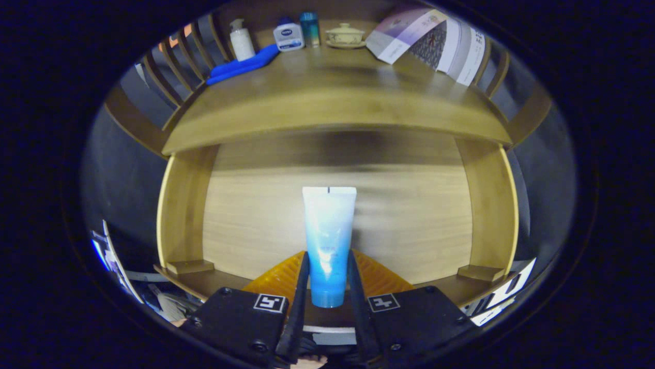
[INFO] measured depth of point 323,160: 10in
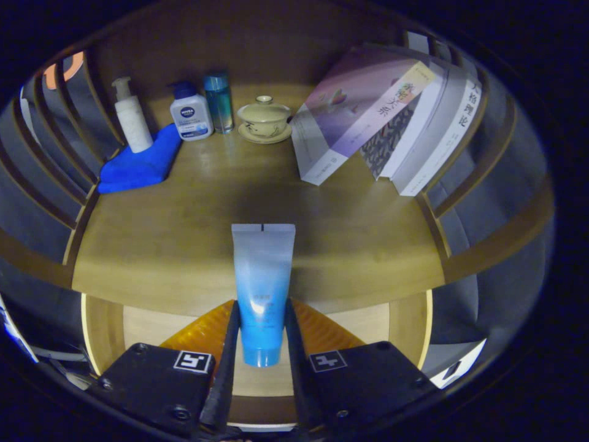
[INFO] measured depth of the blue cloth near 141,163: 9in
